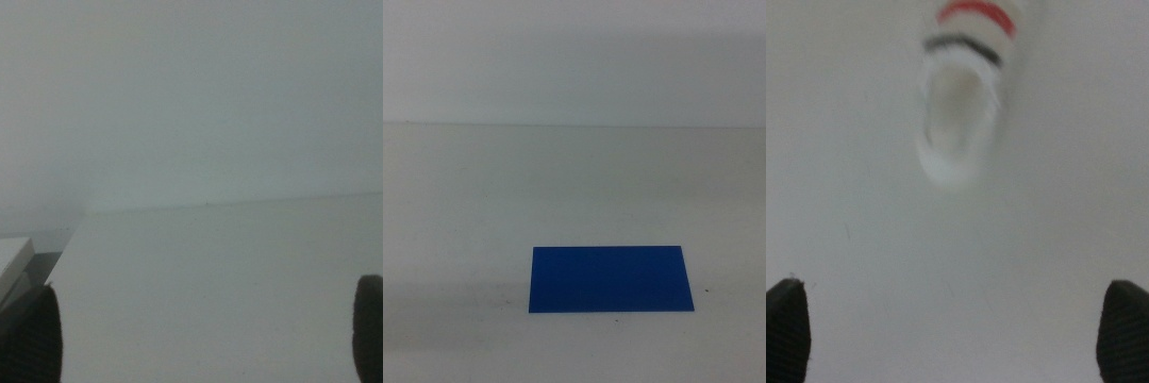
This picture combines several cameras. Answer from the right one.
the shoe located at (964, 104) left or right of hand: Right.
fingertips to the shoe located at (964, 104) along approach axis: 0.180 m.
